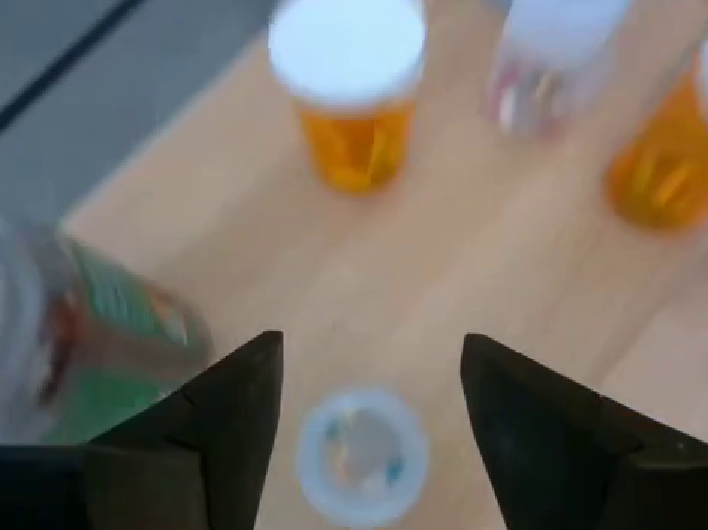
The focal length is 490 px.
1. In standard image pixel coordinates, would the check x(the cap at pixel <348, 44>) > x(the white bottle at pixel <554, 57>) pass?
no
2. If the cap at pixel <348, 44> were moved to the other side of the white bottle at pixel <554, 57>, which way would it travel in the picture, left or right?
right
